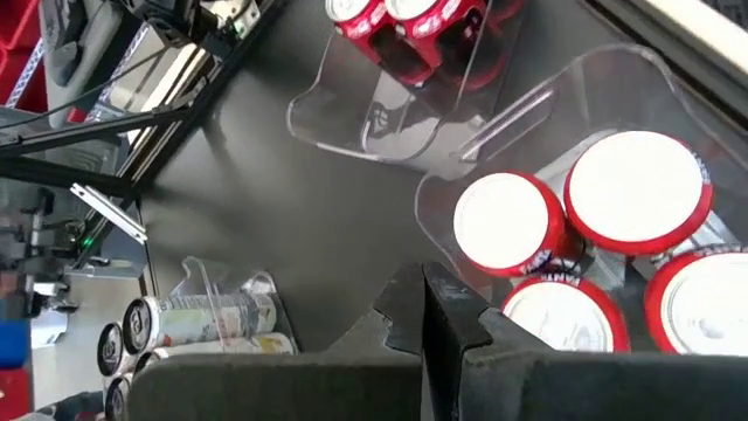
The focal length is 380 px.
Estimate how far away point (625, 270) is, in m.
0.284
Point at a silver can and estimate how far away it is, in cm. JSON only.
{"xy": [115, 361], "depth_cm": 38.3}
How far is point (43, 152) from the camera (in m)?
0.651
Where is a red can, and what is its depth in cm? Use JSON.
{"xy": [516, 234], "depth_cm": 20.9}
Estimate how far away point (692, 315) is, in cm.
16.1
